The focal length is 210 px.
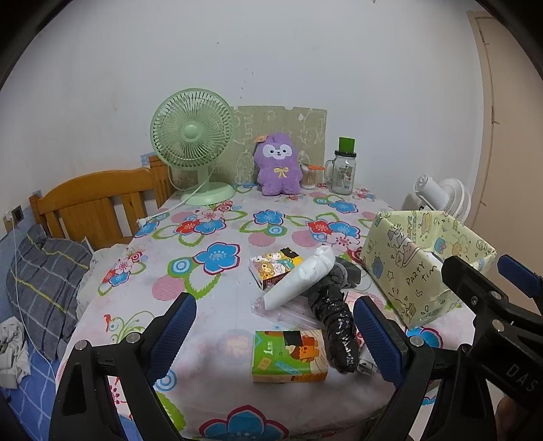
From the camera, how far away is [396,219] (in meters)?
0.29

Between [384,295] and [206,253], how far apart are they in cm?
30.5

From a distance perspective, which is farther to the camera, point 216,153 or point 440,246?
point 216,153

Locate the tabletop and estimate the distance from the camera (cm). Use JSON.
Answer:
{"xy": [217, 291], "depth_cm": 28.3}

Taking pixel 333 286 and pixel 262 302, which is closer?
pixel 333 286

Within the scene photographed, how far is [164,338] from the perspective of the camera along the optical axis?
71 mm

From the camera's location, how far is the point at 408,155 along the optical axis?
734 millimetres

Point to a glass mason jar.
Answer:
(343, 167)

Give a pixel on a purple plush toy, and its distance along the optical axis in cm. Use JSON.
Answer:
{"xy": [278, 165], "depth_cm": 59.9}

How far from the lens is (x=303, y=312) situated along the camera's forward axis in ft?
0.80

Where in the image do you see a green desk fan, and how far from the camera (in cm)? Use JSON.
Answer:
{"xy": [193, 139], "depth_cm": 43.1}

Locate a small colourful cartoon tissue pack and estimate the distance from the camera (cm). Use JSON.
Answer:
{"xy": [275, 266], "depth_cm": 29.5}

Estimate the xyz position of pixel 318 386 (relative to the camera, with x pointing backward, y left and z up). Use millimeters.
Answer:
(-166, -45, -149)

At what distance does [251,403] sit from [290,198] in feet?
1.76

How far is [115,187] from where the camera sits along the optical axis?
0.62m

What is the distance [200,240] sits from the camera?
40.2 cm

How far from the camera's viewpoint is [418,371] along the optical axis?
0.05 meters

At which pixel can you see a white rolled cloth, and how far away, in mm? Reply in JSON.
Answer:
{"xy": [300, 277], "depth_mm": 202}

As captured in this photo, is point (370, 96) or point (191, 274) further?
point (370, 96)

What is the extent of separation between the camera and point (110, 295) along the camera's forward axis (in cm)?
25.2

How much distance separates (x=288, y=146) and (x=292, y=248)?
1.305 ft

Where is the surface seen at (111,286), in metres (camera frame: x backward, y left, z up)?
(-0.268, 0.274, -0.083)

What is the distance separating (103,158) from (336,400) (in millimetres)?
971
